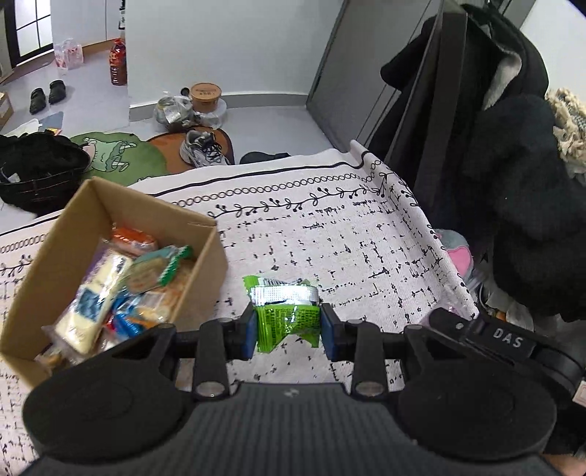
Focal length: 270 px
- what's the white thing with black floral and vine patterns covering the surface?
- It's a patterned cloth.
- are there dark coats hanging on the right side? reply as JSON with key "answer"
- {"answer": "yes"}
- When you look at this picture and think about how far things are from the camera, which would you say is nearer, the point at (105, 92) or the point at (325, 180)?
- The point at (325, 180)
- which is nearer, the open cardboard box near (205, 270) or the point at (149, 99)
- The open cardboard box near (205, 270)
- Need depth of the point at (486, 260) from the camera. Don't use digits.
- Four hundred four millimetres
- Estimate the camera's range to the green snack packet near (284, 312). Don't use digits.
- One hundred thirty-five millimetres
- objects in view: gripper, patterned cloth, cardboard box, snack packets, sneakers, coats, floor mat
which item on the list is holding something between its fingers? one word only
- gripper
